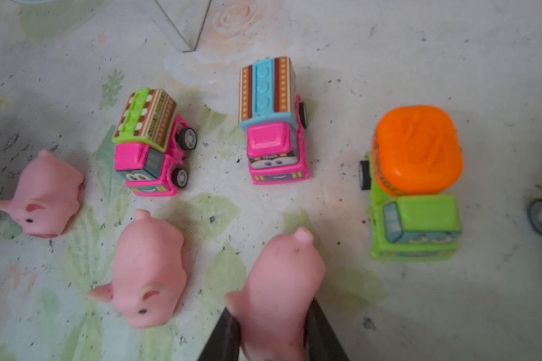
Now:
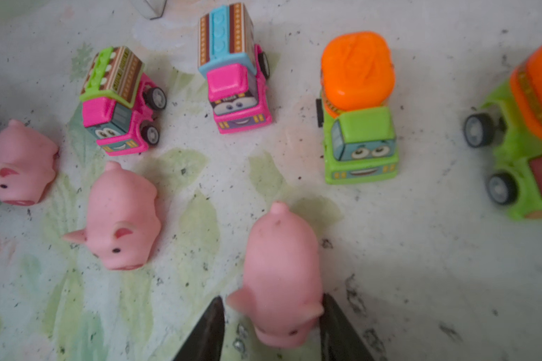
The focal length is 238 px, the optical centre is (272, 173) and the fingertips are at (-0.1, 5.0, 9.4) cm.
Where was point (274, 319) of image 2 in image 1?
out of view
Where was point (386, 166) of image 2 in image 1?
[444, 252]
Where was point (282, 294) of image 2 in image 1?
out of view
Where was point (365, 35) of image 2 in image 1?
[429, 111]
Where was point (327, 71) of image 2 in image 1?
[385, 148]
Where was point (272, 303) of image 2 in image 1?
out of view
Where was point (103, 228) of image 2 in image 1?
[130, 287]
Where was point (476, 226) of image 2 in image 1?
out of view
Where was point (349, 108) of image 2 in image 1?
[409, 192]
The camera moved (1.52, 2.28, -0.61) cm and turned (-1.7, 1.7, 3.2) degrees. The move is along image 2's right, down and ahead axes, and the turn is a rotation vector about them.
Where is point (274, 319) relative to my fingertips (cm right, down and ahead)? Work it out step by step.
In image 1: out of view, so can't triangulate
Estimated depth ≈ 8.1 cm
Right of the camera ≈ 0.1 cm
Down from the camera ≈ 4.6 cm
From the fingertips = (right, down, depth) - fingertips = (0.1, 4.6, 8.1) - (-0.1, 5.0, 9.4) = (0.2, -0.4, -1.3) cm
Between the fingers? yes
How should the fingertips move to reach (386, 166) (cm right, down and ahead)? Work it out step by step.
In image 1: (444, 252)
Lens distortion: small, but non-square pixels can throw off triangulation
Estimated depth ≈ 9.4 cm
Right of the camera = (x - centre x) · depth / focal length = (386 - 272) · 9.4 / 238 = 4.5 cm
Down from the camera = (y - centre y) · depth / focal length = (166 - 173) · 9.4 / 238 = -0.3 cm
From the fingertips = (right, down, depth) - fingertips = (4.5, -0.3, 9.4) - (-0.1, 5.0, 9.4) = (4.6, -5.3, 0.0) cm
Between the fingers? no
